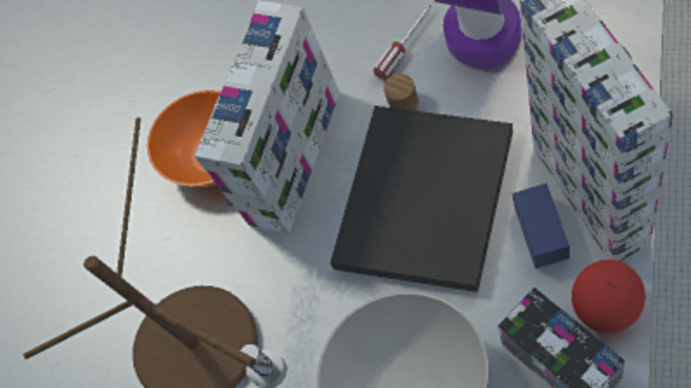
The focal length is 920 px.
Say the depth of the block located at column 541, row 226. Use m. Return JSON.

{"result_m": 1.046}

What is the depth separation between the bolt located at column 265, row 368 and the spot at column 485, row 14, the farther of the two? Use m. Return JSON.

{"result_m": 0.216}

Tell me the distance between the camera and the screwdriver located at column 395, row 52. Use m. Return JSON.

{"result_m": 1.224}

